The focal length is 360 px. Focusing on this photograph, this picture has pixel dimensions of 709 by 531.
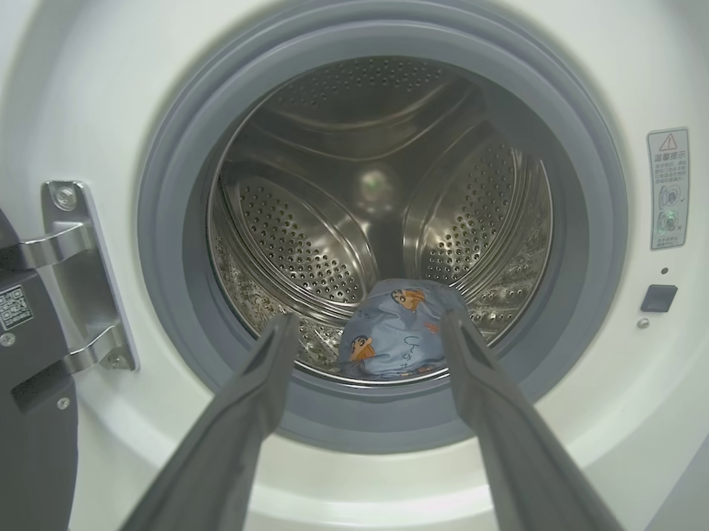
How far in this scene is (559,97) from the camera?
0.183 metres

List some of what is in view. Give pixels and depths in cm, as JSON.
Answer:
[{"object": "silvery hole-dotted drum", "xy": [291, 235], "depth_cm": 54.2}]

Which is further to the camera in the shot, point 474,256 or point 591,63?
point 474,256

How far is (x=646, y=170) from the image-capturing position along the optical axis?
0.664 feet

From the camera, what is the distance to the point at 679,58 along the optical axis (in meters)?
0.171

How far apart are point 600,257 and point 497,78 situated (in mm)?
136

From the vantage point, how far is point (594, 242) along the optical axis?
223 mm

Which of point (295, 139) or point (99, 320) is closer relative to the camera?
point (99, 320)

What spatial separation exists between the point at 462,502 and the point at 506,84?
1.131ft

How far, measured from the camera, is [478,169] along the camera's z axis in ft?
1.553

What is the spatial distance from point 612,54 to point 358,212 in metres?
0.401

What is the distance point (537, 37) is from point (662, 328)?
0.749 ft

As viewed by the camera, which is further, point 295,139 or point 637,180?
point 295,139

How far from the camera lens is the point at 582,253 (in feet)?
0.771

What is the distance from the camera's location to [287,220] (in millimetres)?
534

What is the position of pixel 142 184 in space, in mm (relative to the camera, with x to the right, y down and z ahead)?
(-122, -47, 212)

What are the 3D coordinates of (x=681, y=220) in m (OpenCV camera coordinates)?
(0.214, -0.029, 0.214)

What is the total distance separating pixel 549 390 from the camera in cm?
28.2
